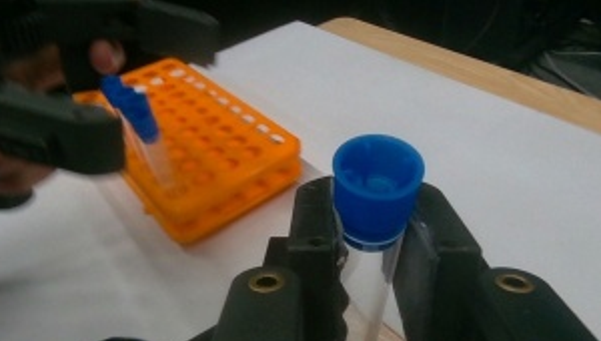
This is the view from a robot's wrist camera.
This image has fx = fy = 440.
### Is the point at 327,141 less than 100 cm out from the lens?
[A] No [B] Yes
B

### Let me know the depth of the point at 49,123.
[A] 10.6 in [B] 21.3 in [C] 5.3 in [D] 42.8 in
C

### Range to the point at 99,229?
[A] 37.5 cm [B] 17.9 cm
A

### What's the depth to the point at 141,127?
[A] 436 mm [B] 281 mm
B

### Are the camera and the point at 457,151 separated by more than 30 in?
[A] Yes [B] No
B

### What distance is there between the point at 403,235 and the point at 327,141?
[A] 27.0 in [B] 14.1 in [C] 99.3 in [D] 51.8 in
B

